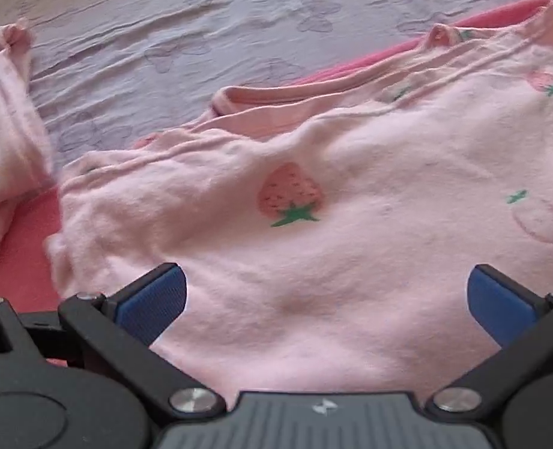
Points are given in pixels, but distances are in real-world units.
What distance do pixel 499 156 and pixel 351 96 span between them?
10.0 cm

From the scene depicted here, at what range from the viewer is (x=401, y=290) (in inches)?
7.30

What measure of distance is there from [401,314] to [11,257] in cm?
20.3

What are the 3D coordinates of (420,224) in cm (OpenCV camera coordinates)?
(6.9, 0.1, 20.8)

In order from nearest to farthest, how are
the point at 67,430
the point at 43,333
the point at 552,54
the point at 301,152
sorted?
the point at 67,430 < the point at 43,333 < the point at 301,152 < the point at 552,54

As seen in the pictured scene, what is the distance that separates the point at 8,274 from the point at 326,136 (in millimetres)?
193

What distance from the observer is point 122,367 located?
2.91 inches

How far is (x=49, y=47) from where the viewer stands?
1.163 feet

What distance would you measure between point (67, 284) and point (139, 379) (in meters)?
0.145

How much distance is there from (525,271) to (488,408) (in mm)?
155

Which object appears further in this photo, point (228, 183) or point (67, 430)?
point (228, 183)

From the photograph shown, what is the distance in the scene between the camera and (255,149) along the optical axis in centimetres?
21.9

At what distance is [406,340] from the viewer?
6.68 inches

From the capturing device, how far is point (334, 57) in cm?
31.9

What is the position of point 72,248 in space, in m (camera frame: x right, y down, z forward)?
(-0.094, 0.013, 0.193)

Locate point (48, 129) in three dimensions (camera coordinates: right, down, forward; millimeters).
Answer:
(-165, -62, 288)

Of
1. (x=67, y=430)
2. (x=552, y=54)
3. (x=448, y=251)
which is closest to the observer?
(x=67, y=430)

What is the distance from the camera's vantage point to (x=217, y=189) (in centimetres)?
20.9

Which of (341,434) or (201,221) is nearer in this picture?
(341,434)

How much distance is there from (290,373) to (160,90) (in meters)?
0.226

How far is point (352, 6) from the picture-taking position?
1.192ft

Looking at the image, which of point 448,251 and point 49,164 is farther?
point 49,164

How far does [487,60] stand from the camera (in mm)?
281
